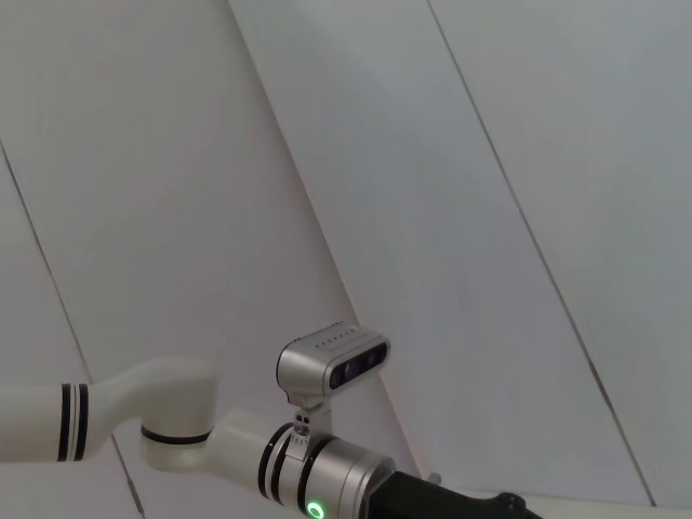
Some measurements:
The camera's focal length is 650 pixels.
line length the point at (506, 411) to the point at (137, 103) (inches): 27
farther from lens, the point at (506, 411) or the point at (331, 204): point at (331, 204)
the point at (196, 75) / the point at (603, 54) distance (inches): 23
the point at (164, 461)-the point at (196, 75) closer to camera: point at (164, 461)
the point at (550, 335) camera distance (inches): 30
